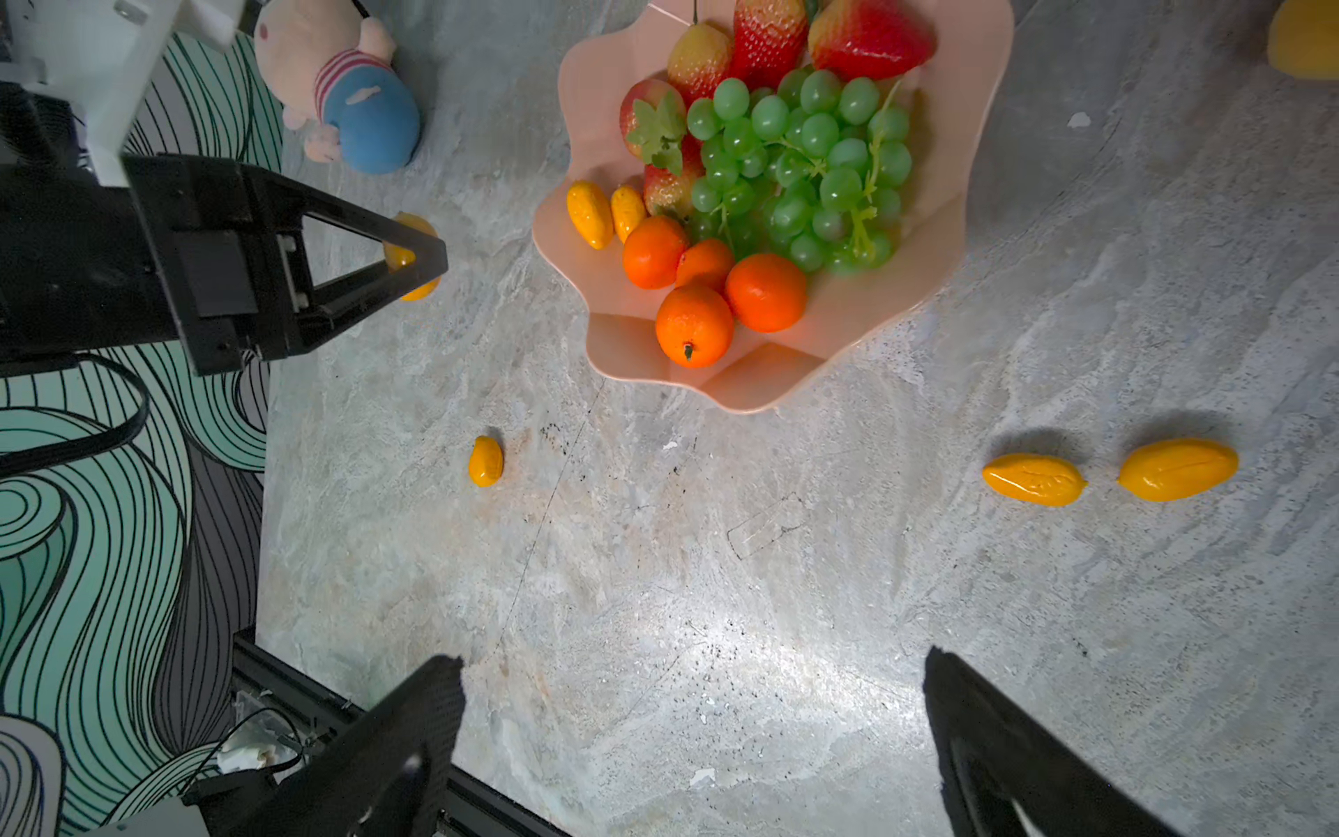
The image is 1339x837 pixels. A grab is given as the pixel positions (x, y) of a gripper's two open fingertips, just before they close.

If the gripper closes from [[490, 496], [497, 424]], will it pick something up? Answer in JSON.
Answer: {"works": true}

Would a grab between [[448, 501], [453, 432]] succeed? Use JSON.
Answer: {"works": false, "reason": "misses"}

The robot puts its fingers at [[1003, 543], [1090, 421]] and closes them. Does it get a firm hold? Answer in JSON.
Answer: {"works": true}

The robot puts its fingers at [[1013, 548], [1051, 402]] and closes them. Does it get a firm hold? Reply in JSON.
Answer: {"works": true}

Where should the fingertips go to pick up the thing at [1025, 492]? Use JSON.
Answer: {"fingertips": [[1027, 524], [1031, 430]]}

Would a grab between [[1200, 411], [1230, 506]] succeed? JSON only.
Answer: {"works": true}

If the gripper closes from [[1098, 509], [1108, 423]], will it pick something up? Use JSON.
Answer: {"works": false, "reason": "slips"}

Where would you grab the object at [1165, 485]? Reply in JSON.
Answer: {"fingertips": [[1145, 414], [1187, 520]]}

